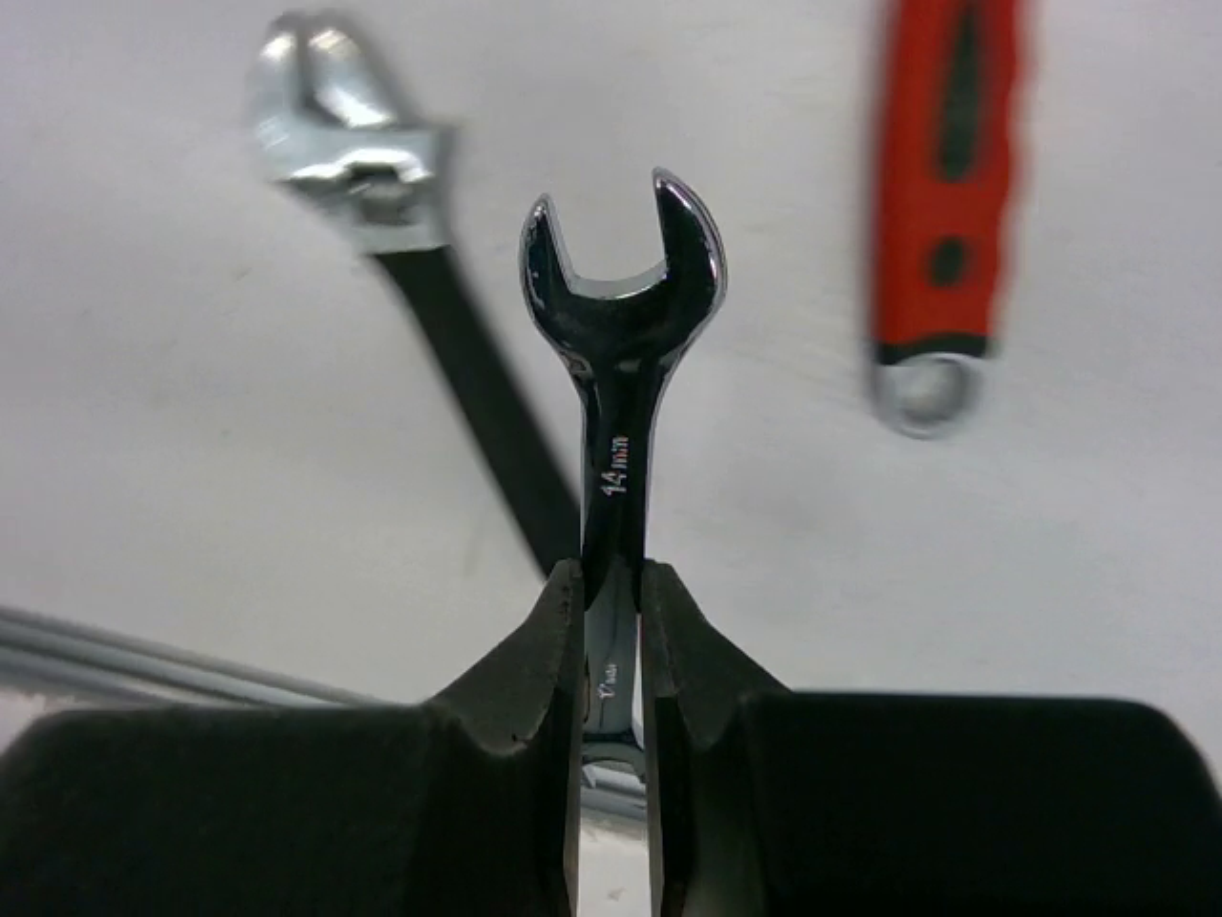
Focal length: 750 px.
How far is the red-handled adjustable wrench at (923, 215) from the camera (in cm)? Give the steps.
Physical size ≈ 3.2 cm
Opposite edges: (875, 212), (1003, 221)
Size in the image = √((1003 − 875)² + (221 − 212)²) = 128 px
Depth = focal length × physical size / size in the image = 750 × 3.2 / 128 = 18.8 cm
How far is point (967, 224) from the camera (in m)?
0.19
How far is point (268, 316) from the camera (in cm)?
22.8
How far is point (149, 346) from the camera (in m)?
0.23
